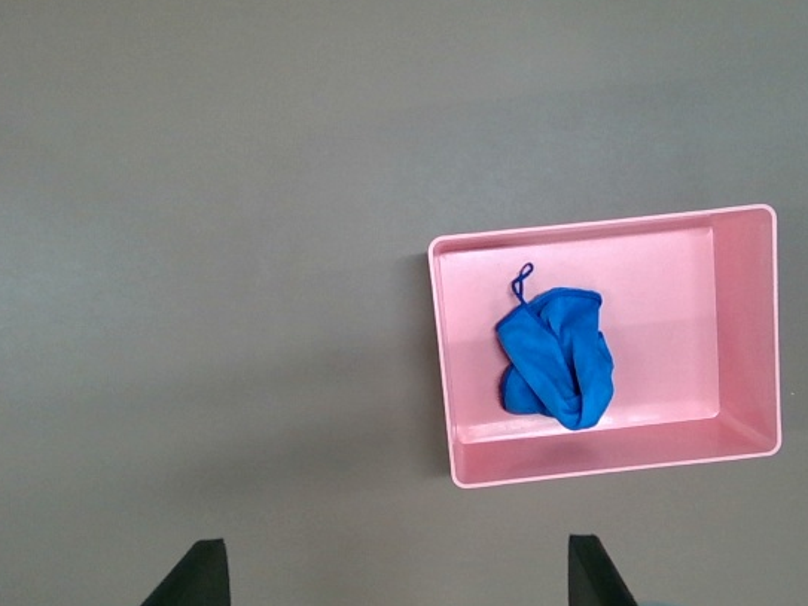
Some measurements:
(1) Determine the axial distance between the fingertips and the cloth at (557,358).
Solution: approx. 427 millimeters
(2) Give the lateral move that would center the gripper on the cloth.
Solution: 138 millimeters to the right
